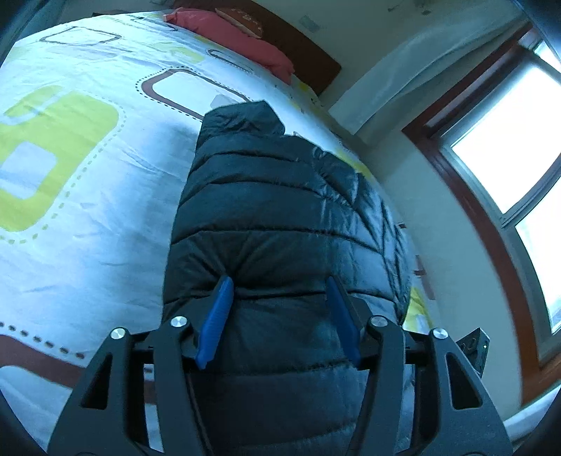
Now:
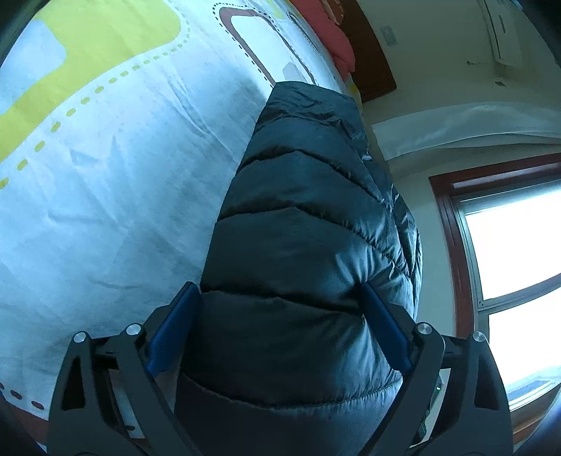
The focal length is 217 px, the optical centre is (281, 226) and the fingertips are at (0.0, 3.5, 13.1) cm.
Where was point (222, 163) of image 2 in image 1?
[173, 185]
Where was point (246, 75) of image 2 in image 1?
[176, 123]
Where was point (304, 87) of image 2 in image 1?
[223, 110]
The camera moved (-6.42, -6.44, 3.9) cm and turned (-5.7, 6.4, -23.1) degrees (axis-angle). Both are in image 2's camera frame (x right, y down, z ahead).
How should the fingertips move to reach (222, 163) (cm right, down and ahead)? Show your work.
Match in image 1: (173, 185)
Lens distortion: too large to triangulate
Estimated depth ≈ 14.6 cm
Right of the camera ≈ -4.2 cm
Down from the camera ≈ -4.5 cm
Offset = (right, down, depth) - fingertips = (-4.2, -4.5, 14.6) - (0.0, 3.5, 13.1) = (-4.2, -8.0, 1.5) cm
Would the fingertips close on that exact spot? no
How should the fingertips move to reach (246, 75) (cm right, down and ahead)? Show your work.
Match in image 1: (176, 123)
Lens distortion: too large to triangulate
Estimated depth ≈ 18.5 cm
Right of the camera ≈ -3.7 cm
Down from the camera ≈ -16.0 cm
Offset = (right, down, depth) - fingertips = (-3.7, -16.0, 18.5) - (0.0, 3.5, 13.1) = (-3.7, -19.5, 5.4) cm
Would the fingertips close on that exact spot? no
